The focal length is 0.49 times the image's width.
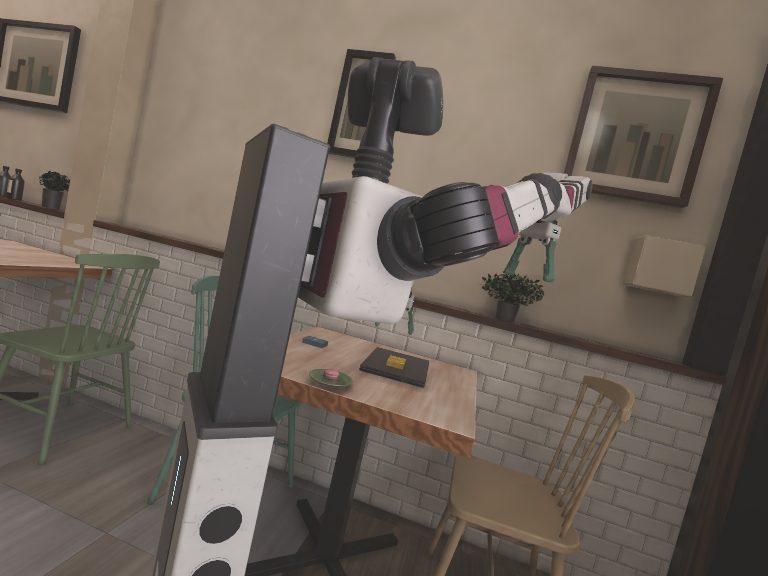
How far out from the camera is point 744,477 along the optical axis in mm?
1407

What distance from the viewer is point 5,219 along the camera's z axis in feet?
7.766

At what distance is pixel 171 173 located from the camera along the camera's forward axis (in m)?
2.265

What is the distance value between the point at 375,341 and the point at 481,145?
1.057 m

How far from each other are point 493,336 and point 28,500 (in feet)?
6.172

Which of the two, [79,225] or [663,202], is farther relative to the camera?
[79,225]

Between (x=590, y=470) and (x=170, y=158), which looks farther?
(x=170, y=158)

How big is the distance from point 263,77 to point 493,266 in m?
1.599

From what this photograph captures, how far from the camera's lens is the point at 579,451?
5.288 ft

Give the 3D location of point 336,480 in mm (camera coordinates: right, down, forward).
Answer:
(-173, 701, 1412)

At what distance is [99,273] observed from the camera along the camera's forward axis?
2093 millimetres

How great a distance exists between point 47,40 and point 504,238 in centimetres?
335.6

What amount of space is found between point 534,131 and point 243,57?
161.0 cm

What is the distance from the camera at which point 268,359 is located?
543mm

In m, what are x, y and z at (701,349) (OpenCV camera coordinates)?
(1.230, 0.238, 1.503)

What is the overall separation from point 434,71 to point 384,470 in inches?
66.31

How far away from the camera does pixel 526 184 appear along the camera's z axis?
2.043 ft

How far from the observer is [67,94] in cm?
242.2

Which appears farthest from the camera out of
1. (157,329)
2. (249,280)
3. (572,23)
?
(157,329)

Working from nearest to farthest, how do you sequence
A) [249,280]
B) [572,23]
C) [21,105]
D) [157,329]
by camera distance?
[249,280] < [572,23] < [157,329] < [21,105]

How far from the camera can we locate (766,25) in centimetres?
157.2

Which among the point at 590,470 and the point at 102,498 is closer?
the point at 590,470

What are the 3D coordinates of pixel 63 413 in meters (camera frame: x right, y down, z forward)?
(-1.662, 0.651, 2.011)
